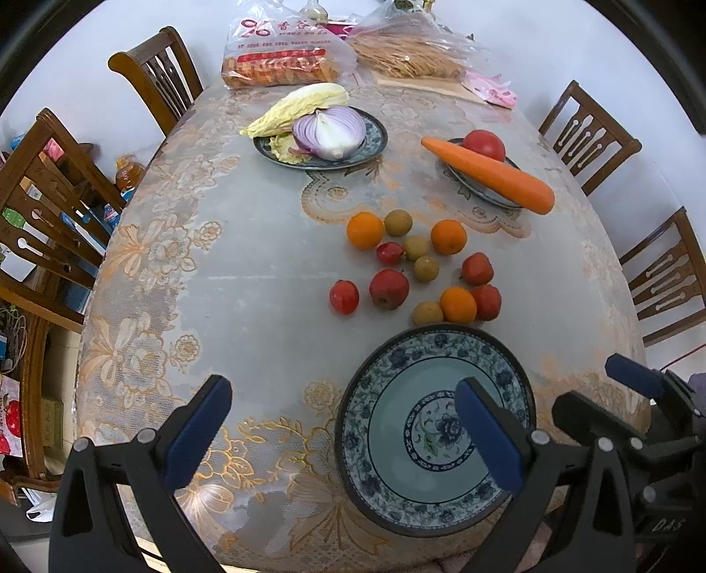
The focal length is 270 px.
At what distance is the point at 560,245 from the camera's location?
28.8cm

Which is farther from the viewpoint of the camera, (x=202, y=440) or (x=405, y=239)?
(x=405, y=239)

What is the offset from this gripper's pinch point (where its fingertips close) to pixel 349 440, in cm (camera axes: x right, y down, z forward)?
(0.6, 6.5, 4.4)

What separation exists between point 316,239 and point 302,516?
248 millimetres

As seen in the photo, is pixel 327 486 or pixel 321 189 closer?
pixel 327 486

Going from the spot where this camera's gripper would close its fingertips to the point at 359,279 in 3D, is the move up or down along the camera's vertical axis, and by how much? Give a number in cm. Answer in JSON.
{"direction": "up", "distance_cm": 5.4}

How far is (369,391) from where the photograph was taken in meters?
0.193

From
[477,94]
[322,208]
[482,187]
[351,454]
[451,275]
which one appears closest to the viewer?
[351,454]

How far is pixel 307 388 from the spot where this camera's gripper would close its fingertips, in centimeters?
8.3

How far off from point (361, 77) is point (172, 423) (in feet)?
2.133

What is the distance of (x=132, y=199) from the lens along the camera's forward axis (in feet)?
0.896

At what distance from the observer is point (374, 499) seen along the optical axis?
157 mm

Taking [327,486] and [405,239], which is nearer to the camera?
[327,486]

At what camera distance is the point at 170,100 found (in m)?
0.439

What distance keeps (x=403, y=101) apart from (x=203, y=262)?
456 mm

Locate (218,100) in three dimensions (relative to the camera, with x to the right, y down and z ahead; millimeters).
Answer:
(-245, -399, 384)

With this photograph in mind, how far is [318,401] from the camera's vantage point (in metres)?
0.199

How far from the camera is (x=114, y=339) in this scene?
0.659 feet

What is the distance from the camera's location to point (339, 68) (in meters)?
0.386

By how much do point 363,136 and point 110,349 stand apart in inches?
14.31

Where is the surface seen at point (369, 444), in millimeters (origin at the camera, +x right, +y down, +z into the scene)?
(21, 107, 180)

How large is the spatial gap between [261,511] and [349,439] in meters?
0.097

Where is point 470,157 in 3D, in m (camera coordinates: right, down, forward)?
(0.155, -0.173, 0.265)

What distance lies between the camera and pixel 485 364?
207 mm

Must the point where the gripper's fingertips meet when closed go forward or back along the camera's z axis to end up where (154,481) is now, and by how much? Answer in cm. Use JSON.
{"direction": "back", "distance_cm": 8.5}

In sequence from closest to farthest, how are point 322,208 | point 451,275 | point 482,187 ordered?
point 451,275, point 322,208, point 482,187

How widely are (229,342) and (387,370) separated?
0.431ft
